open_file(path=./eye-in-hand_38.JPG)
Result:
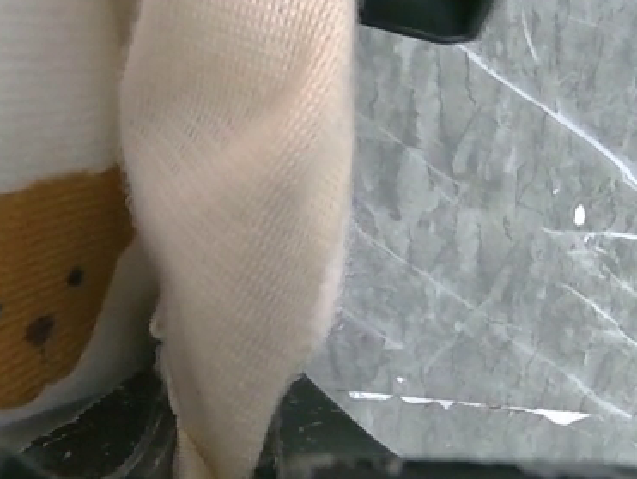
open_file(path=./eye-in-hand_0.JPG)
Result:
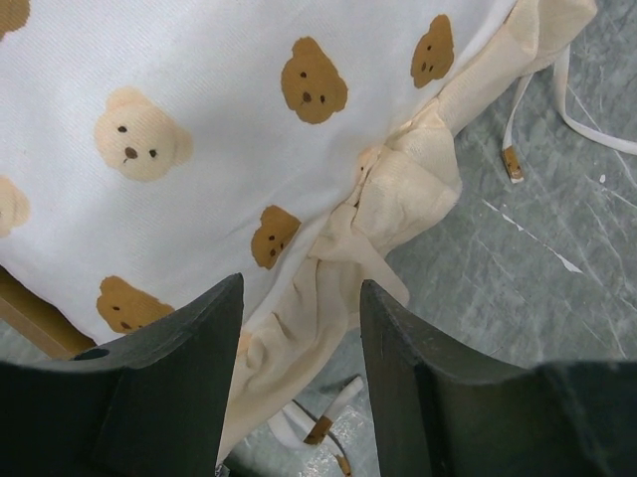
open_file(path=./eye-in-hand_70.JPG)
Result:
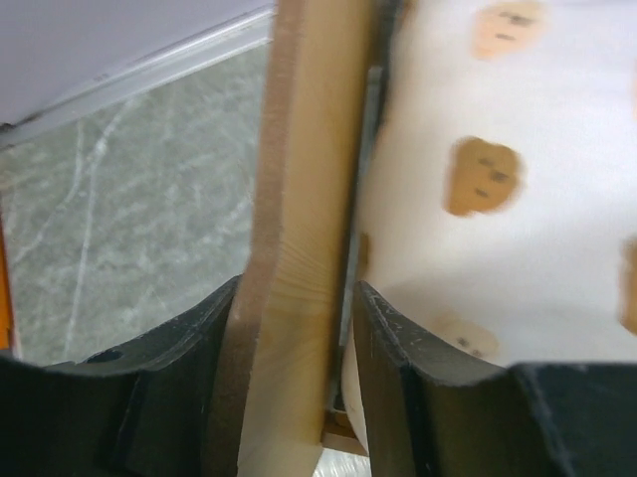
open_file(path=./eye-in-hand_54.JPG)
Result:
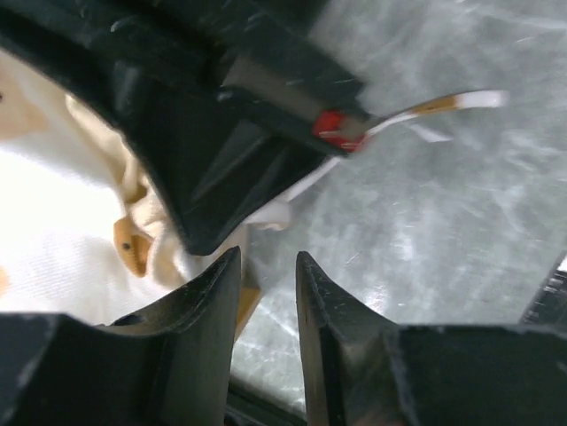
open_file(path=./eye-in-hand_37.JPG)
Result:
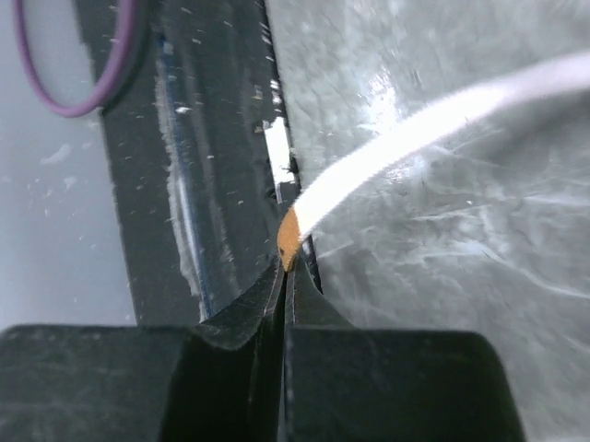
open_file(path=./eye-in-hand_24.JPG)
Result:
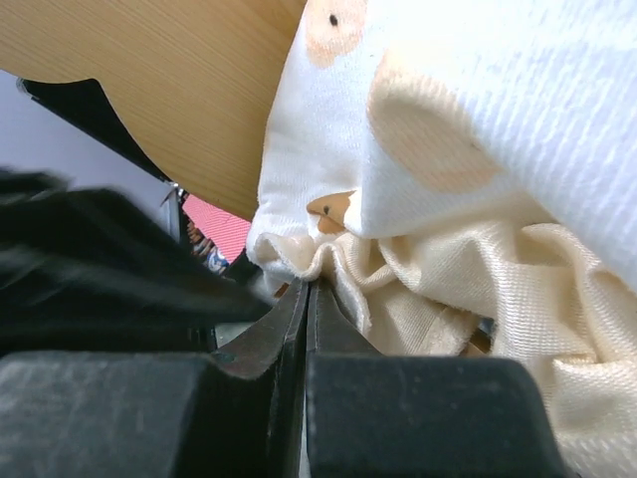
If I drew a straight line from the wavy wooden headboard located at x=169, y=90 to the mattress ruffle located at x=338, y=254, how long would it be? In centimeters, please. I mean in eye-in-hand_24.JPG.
Around 10.7 cm.

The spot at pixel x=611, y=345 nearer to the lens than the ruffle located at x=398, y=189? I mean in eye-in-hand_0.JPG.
No.

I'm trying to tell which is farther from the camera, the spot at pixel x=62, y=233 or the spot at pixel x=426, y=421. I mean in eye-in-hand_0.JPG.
The spot at pixel x=62, y=233.

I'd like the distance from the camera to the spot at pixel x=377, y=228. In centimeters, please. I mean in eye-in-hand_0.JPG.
Around 23.5 cm.

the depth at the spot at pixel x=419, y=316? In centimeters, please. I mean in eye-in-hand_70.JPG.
Around 18.3 cm.

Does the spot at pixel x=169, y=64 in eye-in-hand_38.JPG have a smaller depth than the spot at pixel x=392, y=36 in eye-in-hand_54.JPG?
Yes.

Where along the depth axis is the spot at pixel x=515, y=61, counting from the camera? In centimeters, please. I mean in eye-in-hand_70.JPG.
Around 18.7 cm.

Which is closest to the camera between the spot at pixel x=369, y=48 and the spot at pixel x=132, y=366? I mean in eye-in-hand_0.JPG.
The spot at pixel x=132, y=366.

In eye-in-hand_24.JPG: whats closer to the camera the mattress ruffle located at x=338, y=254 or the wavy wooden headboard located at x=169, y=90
The mattress ruffle.

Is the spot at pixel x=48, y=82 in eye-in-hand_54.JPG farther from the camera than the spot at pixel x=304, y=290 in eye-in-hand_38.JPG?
Yes.

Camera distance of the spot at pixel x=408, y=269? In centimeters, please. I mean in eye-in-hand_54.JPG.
Around 25.9 cm.

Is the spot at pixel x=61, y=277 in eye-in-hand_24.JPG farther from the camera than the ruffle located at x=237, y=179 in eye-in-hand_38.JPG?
Yes.

